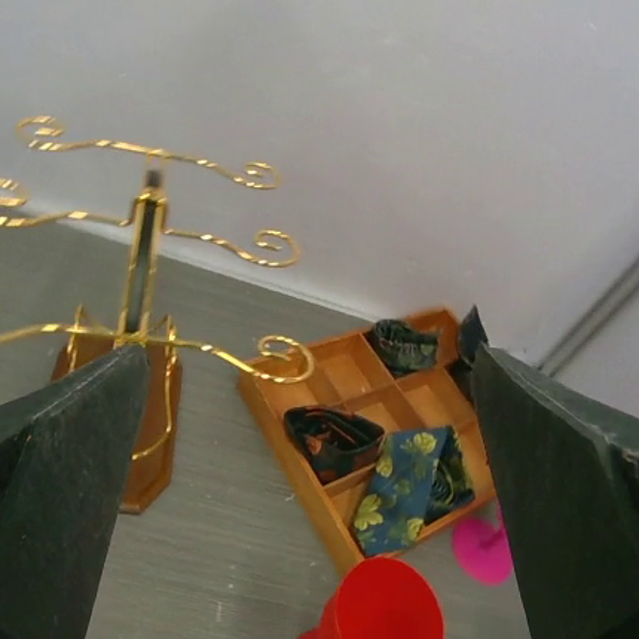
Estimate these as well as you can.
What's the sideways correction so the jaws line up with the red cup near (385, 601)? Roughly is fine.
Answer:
About 6 centimeters right.
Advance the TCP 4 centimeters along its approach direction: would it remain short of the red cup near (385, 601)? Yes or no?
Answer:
No
